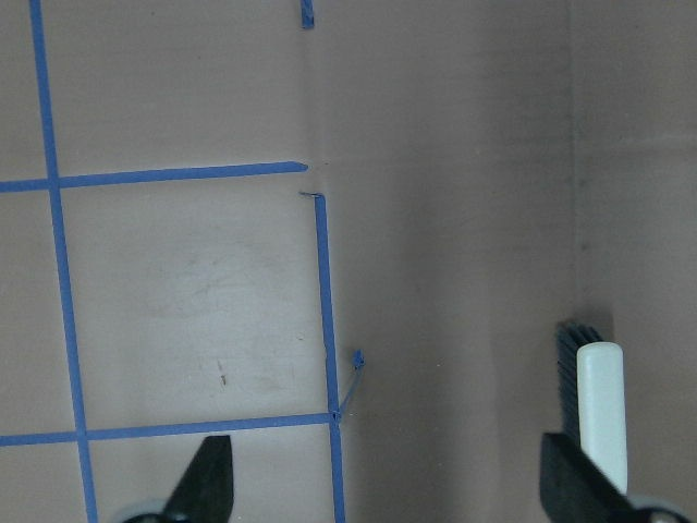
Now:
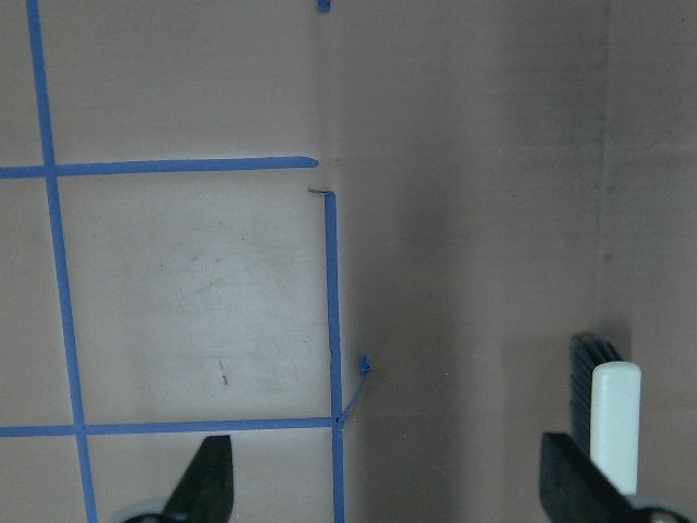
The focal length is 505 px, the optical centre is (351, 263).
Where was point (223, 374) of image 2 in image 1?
[222, 374]
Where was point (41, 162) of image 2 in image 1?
[45, 175]
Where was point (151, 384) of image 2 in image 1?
[152, 386]
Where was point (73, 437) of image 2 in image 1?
[75, 443]
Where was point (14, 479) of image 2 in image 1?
[16, 489]
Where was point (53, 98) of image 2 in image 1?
[57, 115]
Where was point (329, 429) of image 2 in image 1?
[326, 425]
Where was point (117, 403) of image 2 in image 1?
[118, 407]
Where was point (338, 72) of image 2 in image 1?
[323, 83]
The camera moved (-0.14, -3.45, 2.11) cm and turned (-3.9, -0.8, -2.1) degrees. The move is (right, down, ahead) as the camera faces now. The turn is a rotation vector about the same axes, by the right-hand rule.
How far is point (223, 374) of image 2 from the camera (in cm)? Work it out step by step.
In image 1: (222, 374)
Lens distortion: small
With the camera's turn undone = (222, 374) rotated by (3.9, 0.8, 2.1) degrees = (228, 334)
Shift in y = 334 - 374 = -40 px
Pixels from centre = 334 - 263 = 71 px
Depth = (focal length * move down - pixels from centre * move ahead) / shift = (505 * (-3.45) - 71 * 2.11) / (-40) = (-1742.25 - 149.81) / (-40) = -1892.06 / (-40) = 47.3 cm
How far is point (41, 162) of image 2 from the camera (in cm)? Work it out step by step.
In image 1: (45, 175)
Lens distortion: small
With the camera's turn undone = (45, 175) rotated by (3.9, 0.8, 2.1) degrees = (54, 129)
Shift in y = 129 - 162 = -33 px
Pixels from centre = 129 - 263 = -134 px
Depth = (focal length * move down - pixels from centre * move ahead) / shift = (505 * (-3.45) - (-134) * 2.11) / (-33) = (-1742.25 - (-282.74)) / (-33) = -1459.51 / (-33) = 44.2 cm
